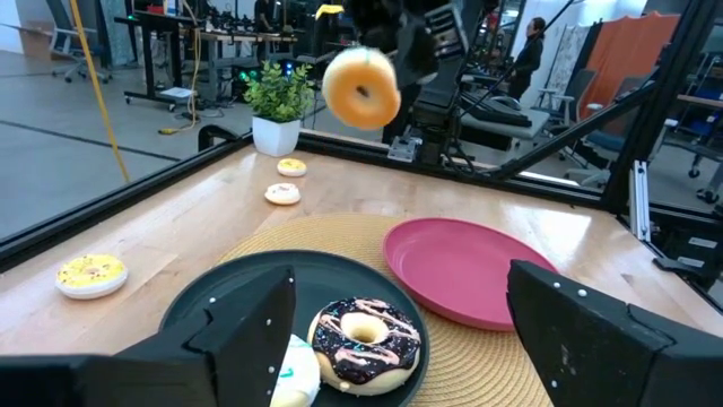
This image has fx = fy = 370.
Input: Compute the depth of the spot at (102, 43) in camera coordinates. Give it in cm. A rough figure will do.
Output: 449 centimeters
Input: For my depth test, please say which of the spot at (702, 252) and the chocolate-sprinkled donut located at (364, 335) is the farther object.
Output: the spot at (702, 252)
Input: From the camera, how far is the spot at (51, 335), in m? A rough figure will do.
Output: 0.27 meters
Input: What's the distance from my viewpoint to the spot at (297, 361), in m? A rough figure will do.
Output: 0.23 meters
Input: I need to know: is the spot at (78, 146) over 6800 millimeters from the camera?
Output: no
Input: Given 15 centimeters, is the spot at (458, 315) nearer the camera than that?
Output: no
